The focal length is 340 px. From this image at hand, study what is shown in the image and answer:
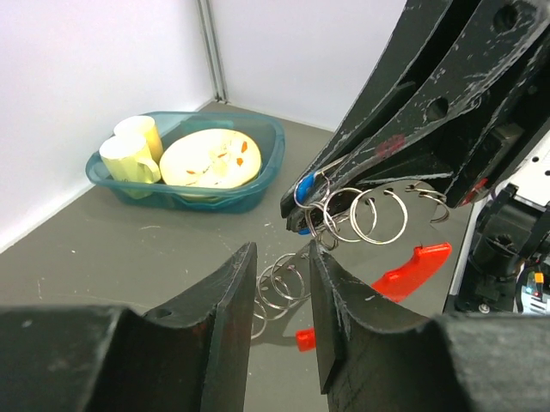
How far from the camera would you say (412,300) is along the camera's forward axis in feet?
1.605

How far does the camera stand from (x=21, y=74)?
567 mm

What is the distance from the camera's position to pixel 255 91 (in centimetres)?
93.4

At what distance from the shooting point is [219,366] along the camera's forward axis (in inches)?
2.54

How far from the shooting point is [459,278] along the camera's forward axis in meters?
0.508

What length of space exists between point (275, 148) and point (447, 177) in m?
0.494

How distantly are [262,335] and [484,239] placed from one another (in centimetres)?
34.0

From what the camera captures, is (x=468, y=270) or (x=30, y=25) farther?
(x=30, y=25)

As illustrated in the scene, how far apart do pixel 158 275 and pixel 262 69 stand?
593 mm

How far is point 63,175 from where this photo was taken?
0.685 m

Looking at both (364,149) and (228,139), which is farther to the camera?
(228,139)

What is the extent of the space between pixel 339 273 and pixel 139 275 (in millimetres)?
520

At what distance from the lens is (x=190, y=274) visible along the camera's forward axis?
546 mm

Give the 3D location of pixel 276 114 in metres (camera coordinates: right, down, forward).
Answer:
(-0.009, -0.259, 0.944)

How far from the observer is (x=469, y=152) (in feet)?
0.470

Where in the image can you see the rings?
[404,225]

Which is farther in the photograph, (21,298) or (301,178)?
(21,298)

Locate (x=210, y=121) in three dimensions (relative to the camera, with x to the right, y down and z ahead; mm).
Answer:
(-154, -189, 745)
